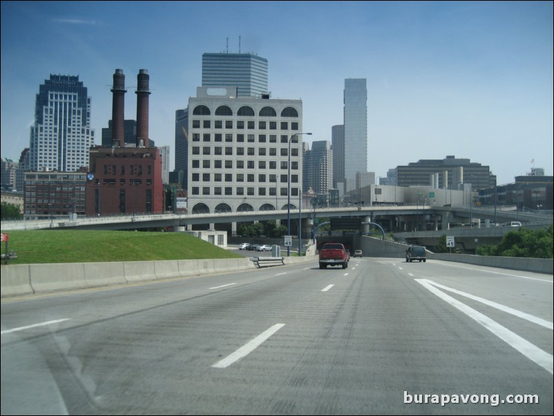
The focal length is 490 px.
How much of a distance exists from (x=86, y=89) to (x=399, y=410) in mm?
10300

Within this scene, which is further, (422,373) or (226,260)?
(226,260)

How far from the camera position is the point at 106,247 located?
30.8 meters

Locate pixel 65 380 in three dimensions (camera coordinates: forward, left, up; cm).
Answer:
(586, 253, -206)

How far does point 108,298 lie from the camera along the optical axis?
14.2 metres

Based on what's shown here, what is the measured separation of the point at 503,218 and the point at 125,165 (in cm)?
5302

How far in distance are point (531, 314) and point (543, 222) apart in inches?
179

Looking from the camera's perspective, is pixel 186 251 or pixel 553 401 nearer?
pixel 553 401

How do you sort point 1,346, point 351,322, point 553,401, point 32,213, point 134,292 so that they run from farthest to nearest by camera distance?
1. point 134,292
2. point 32,213
3. point 351,322
4. point 1,346
5. point 553,401

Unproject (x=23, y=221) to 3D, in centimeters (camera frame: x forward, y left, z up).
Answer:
(1080, 558, -30)

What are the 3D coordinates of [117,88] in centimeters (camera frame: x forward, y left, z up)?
(2720, 884, 665)

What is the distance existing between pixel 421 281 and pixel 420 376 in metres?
16.9

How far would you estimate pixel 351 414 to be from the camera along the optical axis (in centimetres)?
497

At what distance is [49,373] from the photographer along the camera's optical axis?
19.8ft

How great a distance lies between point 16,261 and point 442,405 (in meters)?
17.7

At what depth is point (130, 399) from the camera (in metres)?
5.40

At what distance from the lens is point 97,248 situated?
29562 millimetres

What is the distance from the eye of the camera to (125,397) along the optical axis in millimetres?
5457

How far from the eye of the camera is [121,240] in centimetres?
3450

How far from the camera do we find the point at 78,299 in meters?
13.6

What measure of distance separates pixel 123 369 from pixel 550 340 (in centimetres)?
536

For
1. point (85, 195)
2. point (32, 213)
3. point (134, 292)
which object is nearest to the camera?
point (32, 213)

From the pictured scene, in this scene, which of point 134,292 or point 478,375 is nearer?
point 478,375
